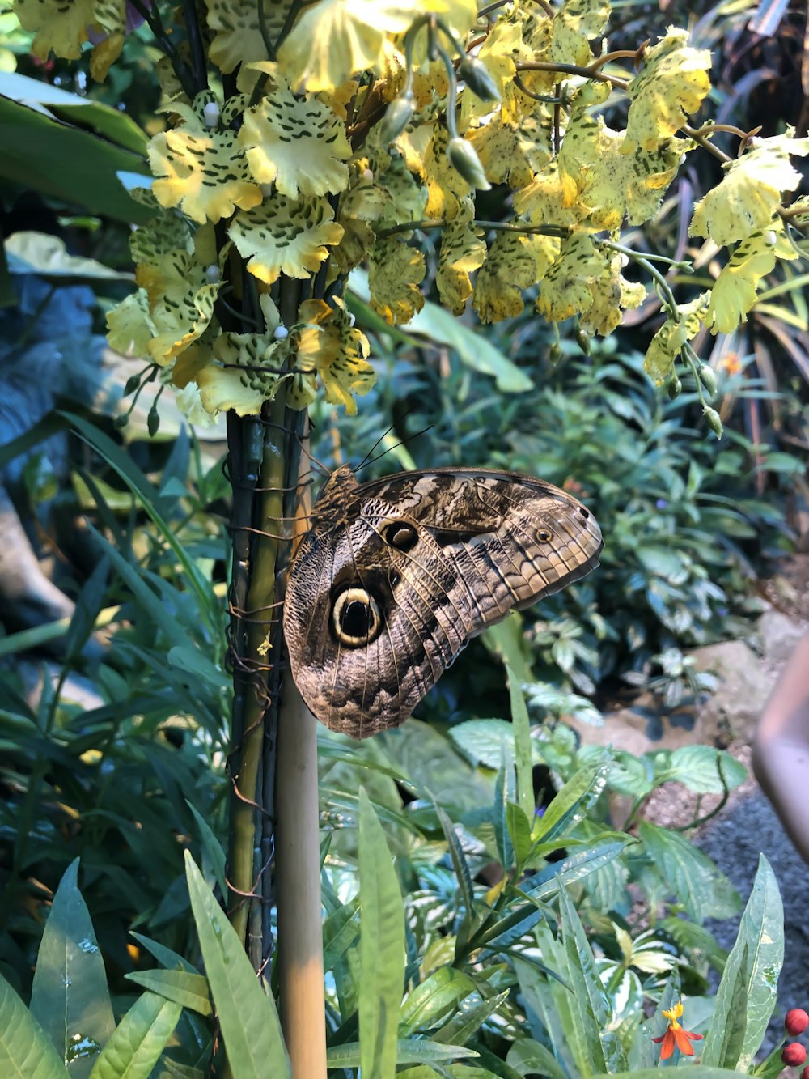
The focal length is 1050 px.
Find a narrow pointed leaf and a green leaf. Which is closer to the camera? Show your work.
Narrow pointed leaf: at (521, 745), depth ≈ 36.0 cm
Green leaf: at (750, 978), depth ≈ 28.7 cm
Compare the depths: 28.7 < 36.0
Closer: green leaf
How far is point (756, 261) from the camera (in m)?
0.23
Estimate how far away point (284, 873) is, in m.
0.26
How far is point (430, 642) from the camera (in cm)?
25.8
